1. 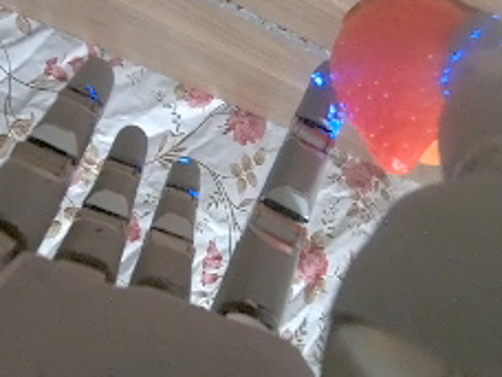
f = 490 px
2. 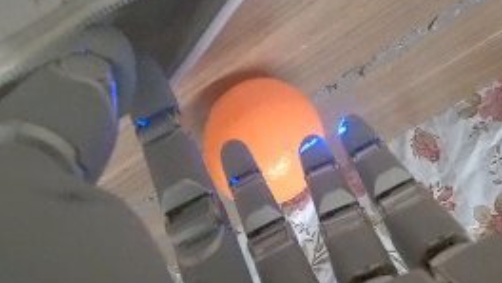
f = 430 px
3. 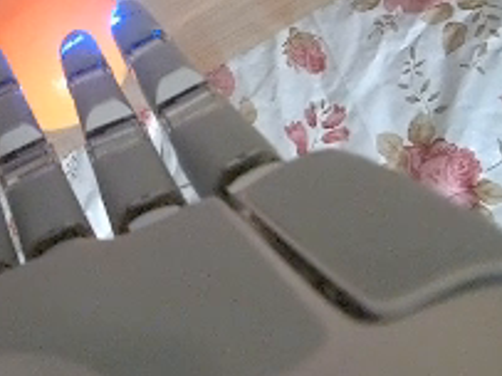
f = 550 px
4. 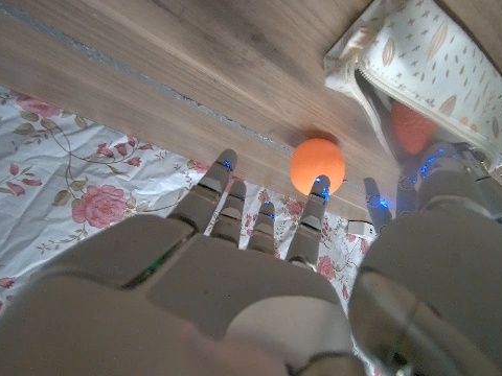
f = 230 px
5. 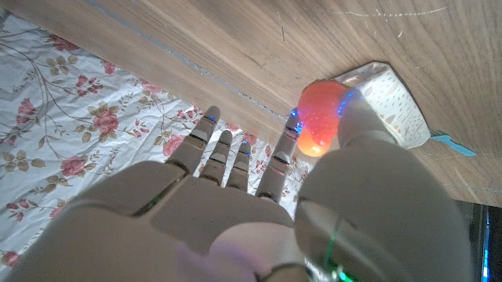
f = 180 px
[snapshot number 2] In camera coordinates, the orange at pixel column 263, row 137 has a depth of two hundred forty-one millimetres.
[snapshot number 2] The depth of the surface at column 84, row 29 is one hundred twenty-five millimetres.
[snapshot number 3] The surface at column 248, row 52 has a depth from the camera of five hundred sixty-nine millimetres.
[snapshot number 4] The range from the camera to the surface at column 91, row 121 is four hundred ninety-six millimetres.
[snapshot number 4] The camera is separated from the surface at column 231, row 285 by sixty-two millimetres.
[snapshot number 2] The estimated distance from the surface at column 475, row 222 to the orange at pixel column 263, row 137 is three hundred sixty-eight millimetres.
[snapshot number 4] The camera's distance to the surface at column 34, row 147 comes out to four hundred fifty-eight millimetres.
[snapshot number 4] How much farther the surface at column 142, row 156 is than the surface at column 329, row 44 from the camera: three hundred fifty-eight millimetres.
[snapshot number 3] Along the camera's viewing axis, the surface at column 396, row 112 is five hundred thirty-six millimetres out.
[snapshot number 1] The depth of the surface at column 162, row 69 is five hundred ninety-five millimetres.
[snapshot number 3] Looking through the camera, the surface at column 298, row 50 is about five hundred fifty-nine millimetres away.
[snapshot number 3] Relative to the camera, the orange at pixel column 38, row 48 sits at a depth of two hundred twenty-two millimetres.
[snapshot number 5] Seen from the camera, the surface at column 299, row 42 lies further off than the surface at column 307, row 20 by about twenty-eight millimetres.
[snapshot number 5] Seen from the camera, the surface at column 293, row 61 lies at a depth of two hundred forty-two millimetres.
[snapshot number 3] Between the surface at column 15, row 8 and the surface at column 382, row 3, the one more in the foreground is the surface at column 15, row 8.
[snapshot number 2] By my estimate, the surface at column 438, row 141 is five hundred twenty-eight millimetres from the camera.
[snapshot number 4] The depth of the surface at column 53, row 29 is two hundred fifty-six millimetres.
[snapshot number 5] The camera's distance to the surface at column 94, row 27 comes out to three hundred twenty-nine millimetres.
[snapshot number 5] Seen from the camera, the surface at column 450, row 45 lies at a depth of one hundred sixty-one millimetres.
